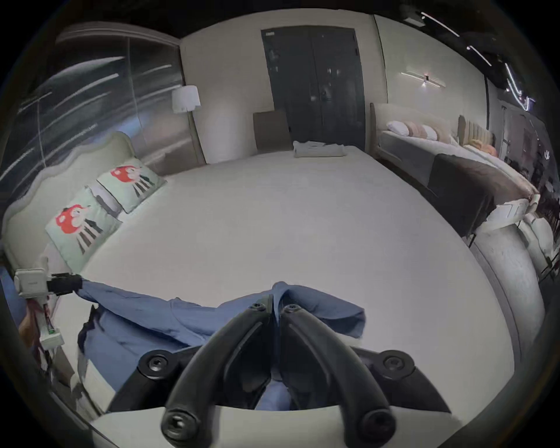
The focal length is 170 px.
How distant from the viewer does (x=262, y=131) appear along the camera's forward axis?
1.619 meters

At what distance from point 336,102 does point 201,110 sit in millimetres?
2146

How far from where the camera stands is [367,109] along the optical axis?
2021mm

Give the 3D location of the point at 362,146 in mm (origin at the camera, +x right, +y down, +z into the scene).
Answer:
(1437, -1362, 2439)

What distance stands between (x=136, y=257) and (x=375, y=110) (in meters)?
3.046

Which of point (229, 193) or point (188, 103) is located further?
point (188, 103)

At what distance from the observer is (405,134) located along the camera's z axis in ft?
5.352

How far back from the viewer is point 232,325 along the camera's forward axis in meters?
0.073

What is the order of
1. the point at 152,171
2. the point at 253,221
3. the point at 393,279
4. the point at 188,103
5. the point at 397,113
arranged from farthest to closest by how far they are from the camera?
the point at 397,113
the point at 188,103
the point at 152,171
the point at 253,221
the point at 393,279

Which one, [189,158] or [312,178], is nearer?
[312,178]

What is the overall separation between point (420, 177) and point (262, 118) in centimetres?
181.6

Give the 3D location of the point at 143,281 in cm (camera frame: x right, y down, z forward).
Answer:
(-36.1, 14.9, 32.5)

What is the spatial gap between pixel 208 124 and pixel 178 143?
0.615m

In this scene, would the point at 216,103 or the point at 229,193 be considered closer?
the point at 229,193

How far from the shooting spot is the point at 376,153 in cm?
225.9

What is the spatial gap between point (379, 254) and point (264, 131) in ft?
5.717

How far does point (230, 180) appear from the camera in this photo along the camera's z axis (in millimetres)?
773

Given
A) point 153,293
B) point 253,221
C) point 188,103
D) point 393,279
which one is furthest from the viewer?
point 188,103

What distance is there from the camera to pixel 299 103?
208.6 cm

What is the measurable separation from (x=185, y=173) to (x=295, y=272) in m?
1.261

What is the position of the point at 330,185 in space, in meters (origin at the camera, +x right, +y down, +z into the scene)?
(0.184, -0.141, 0.572)

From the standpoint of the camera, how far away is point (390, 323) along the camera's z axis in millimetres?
191

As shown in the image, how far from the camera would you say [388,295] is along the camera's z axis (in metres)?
0.230
